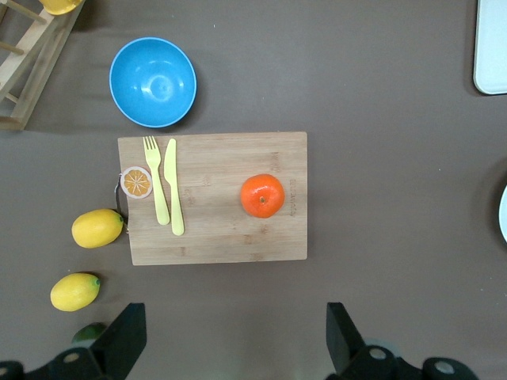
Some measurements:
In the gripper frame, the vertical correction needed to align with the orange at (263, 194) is three centimetres up.
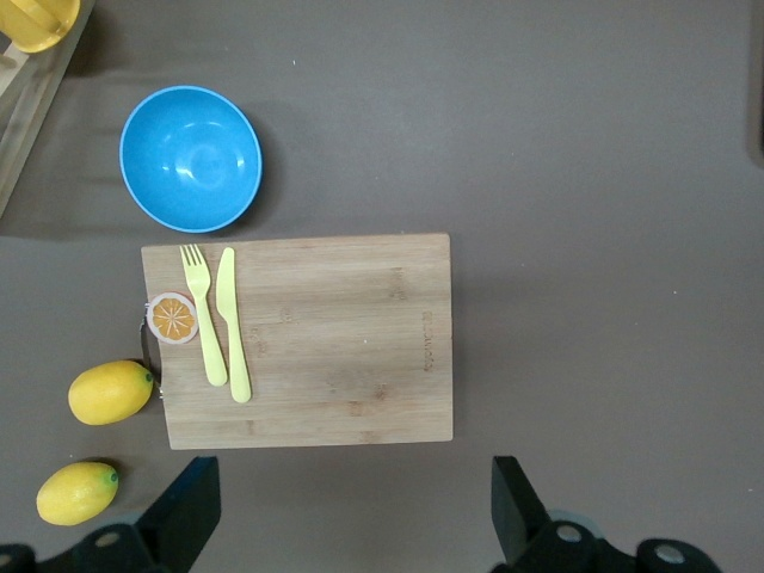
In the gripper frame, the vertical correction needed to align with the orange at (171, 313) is one centimetre up.
